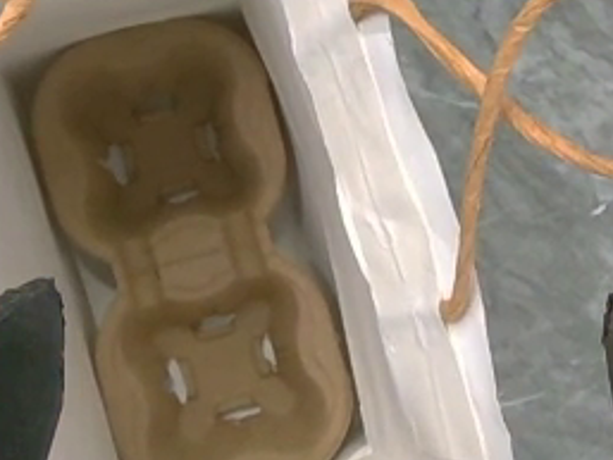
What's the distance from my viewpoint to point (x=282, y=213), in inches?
17.5in
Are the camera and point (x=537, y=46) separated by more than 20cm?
yes
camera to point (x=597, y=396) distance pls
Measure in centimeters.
47.7cm
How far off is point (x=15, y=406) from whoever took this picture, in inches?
5.2in
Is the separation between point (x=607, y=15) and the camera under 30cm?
no
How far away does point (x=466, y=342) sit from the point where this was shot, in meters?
0.218m
